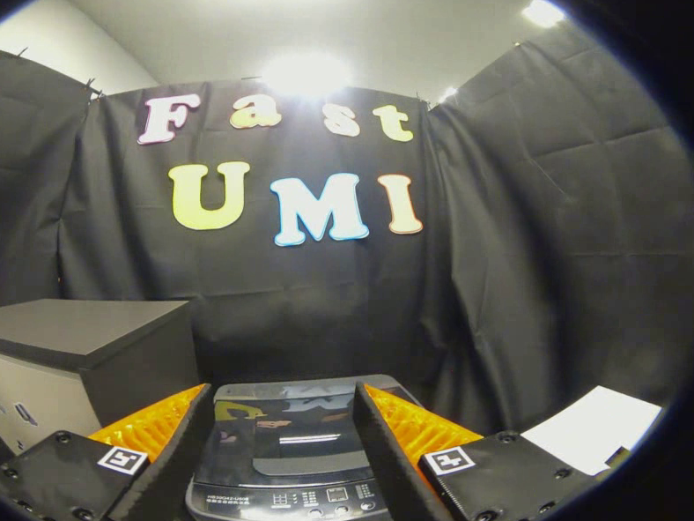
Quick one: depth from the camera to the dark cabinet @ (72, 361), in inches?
Maybe 5.1 in.
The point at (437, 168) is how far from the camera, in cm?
Looks like 127.8 cm.
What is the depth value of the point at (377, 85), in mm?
The camera is 2500 mm from the point at (377, 85).
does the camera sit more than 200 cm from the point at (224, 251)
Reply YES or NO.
NO
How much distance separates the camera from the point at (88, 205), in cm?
About 72.7 cm.
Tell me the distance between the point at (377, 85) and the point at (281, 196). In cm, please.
I'd say 243.0 cm.
